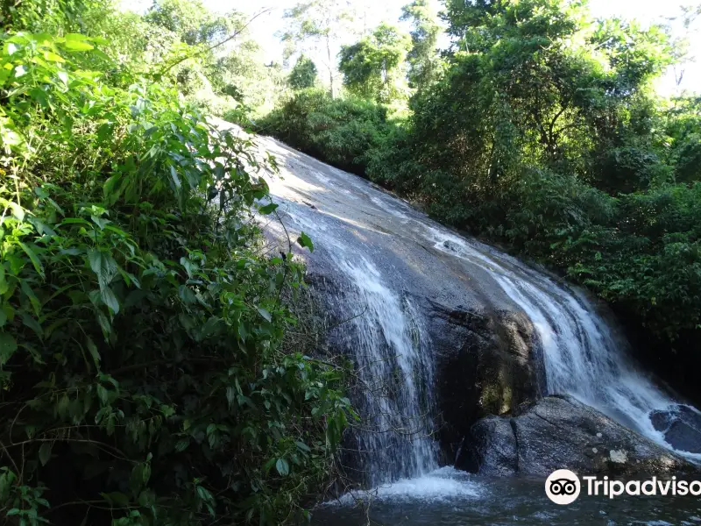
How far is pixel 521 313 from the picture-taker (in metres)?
7.79

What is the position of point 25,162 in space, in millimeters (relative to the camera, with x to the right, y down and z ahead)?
(-1736, -536, 2829)

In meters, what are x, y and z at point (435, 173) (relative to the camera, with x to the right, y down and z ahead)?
(2.20, -2.33, 13.81)

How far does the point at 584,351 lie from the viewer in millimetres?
8629

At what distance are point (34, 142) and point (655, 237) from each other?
11406 millimetres

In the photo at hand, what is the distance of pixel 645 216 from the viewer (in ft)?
36.6

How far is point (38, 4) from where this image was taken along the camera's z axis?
3.43 metres

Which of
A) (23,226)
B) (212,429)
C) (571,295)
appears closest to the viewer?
(23,226)

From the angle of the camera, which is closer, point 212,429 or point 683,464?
point 212,429

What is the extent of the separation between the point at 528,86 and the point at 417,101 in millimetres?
3139

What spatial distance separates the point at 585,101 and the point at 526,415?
887 centimetres

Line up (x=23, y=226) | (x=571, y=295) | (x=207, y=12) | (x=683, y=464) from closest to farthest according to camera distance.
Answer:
(x=23, y=226)
(x=683, y=464)
(x=571, y=295)
(x=207, y=12)

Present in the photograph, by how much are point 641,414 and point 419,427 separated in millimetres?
4518

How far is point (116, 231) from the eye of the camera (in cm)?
239

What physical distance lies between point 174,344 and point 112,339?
37cm

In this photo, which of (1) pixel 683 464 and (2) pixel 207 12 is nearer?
(1) pixel 683 464

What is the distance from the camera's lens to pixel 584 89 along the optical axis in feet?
40.8

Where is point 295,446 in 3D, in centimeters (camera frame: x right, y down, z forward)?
(-31, 104, 299)

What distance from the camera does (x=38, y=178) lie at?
2.89 metres

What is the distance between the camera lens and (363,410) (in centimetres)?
535

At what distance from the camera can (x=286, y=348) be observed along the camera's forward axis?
3748 mm

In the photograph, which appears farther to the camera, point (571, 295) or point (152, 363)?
point (571, 295)

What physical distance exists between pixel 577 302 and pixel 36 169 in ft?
30.2
